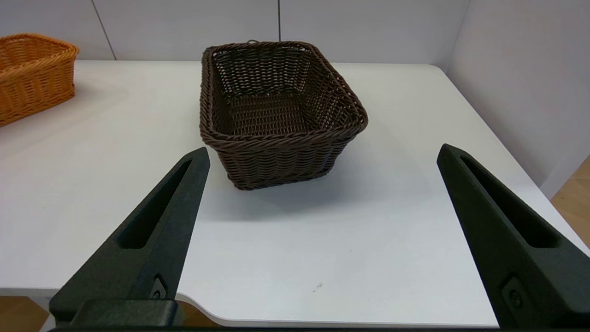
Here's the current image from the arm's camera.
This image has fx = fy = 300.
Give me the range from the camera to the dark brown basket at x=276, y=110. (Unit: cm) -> Along the camera's viewing axis, the dark brown basket at x=276, y=110 is 54cm out.
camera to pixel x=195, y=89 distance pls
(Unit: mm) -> Looking through the camera, pixel x=195, y=89 is about 627mm away.
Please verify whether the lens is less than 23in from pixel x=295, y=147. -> Yes.
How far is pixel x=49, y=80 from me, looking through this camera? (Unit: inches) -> In this image, the depth of pixel x=49, y=80 is roughly 21in.
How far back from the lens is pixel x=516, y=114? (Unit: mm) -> The range from the camera to pixel x=516, y=114 is 487mm.
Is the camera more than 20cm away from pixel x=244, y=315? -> Yes.
